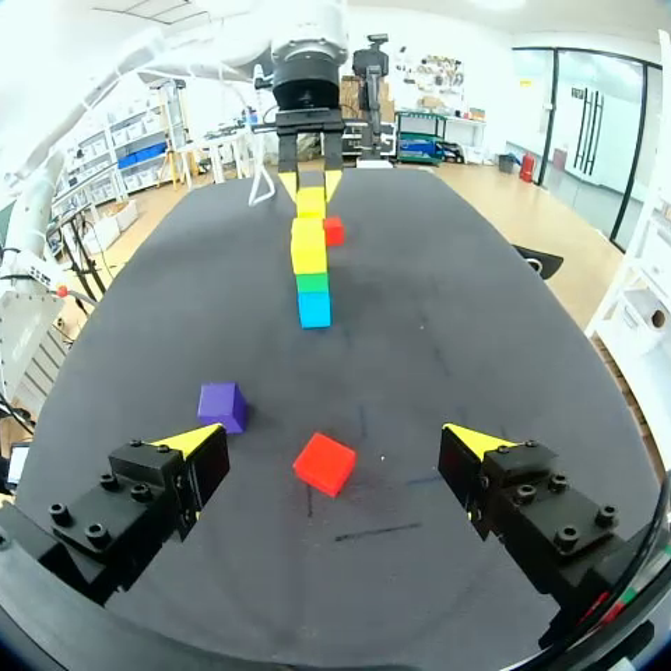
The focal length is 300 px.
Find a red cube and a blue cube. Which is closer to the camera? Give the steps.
Red cube: pixel (325, 464), depth ≈ 17.2 cm
Blue cube: pixel (315, 313), depth ≈ 29.1 cm
Comparison: 17.2 < 29.1
Closer: red cube
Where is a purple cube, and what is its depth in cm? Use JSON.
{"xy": [221, 404], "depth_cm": 20.2}
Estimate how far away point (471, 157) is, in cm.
378.8
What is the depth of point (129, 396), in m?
0.236
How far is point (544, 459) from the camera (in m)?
0.061
